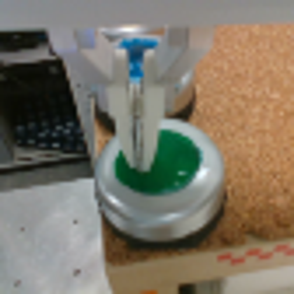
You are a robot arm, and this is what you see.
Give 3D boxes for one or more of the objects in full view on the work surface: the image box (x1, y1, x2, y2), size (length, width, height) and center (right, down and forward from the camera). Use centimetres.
- silver round tin: [94, 119, 224, 242], [6.6, 5.8, 3.6], [0.7, 2.2, 19.8] cm

